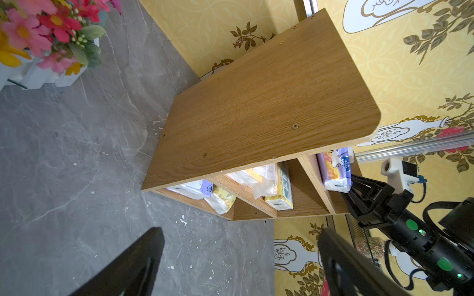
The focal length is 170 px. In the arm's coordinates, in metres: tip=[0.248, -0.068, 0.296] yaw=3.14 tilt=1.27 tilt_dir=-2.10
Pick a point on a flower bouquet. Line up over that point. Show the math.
Flower bouquet: at (55, 28)
Where the gripper would land: (57, 240)
Gap right in the picture ≈ -0.107 m
Gap up in the picture ≈ 0.154 m
Picture right, in the arm's axes = (cos(yaw), sin(yaw)) = (cos(3.14), sin(3.14)) = (-1.000, 0.002)
Picture up, in the arm's axes = (-sin(yaw), cos(yaw)) = (-0.002, -1.000)
Move = gap right × picture right + gap up × picture up = -0.107 × (-1.000, 0.002) + 0.154 × (-0.002, -1.000) = (0.107, -0.154) m
Goal = tip + move = (0.248, -0.068) + (0.107, -0.154) = (0.355, -0.222) m
Distance to move = √(0.107² + (-0.154)²) = 0.188 m
Lined up before moving (within 0.02 m)? 0.188 ≥ 0.02, so no
